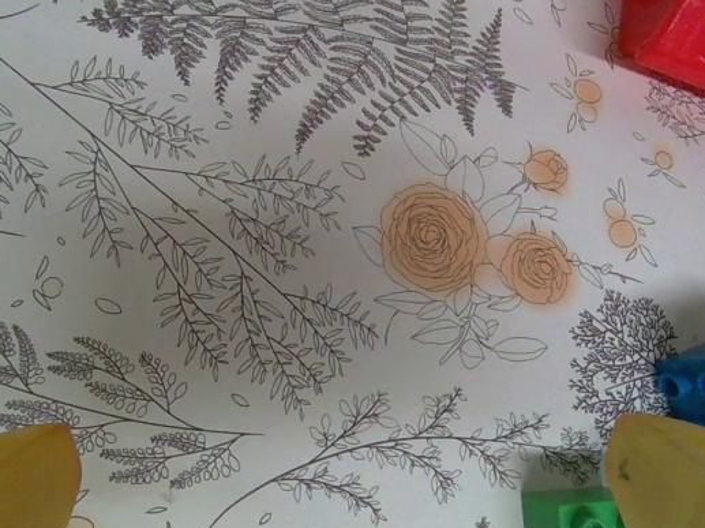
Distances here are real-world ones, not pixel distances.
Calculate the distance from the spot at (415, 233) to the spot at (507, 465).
82 millimetres

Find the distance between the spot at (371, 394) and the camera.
169 millimetres

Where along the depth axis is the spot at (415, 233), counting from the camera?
185 millimetres

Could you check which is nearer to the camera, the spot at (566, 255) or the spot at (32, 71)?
the spot at (32, 71)

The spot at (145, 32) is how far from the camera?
175 millimetres

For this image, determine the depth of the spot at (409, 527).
163 millimetres

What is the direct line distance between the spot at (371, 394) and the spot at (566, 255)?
92 millimetres

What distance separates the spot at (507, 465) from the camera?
176 millimetres

